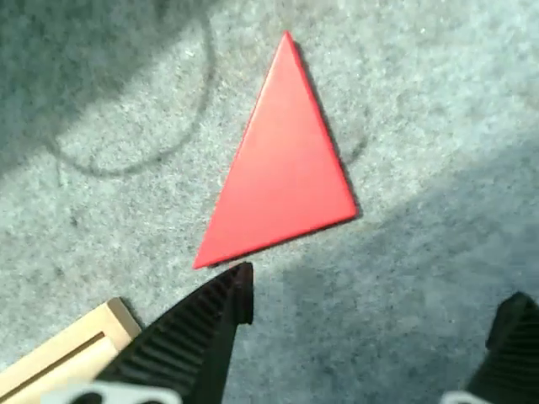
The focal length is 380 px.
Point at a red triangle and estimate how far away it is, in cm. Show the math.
Pixel: (285, 191)
Endpoints: (238, 149), (349, 192)
Span in the image = √((349 - 238)² + (192 - 149)²) = 119 px
True span ≈ 4.3 cm
Depth = focal length × true span / span in the image = 380 × 4.3 / 119 = 13.7 cm
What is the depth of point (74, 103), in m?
0.160
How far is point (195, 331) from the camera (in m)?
0.092
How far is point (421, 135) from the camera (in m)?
0.137
